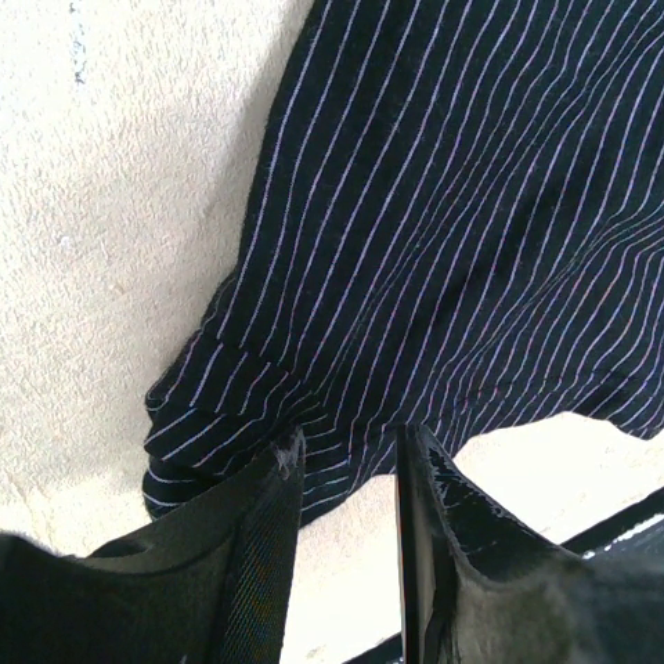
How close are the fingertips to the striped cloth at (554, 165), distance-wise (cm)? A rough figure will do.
Distance from the claw tips to the striped cloth at (554, 165) is estimated at 8 cm.
